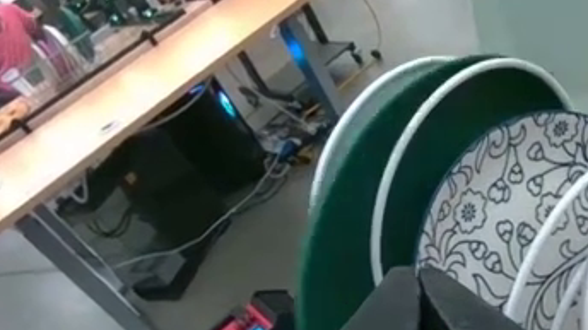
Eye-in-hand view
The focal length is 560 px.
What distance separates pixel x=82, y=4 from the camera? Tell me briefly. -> About 2.79 m from the camera.
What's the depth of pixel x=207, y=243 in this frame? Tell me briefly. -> 2.49 m or so.
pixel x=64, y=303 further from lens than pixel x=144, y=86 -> Yes.
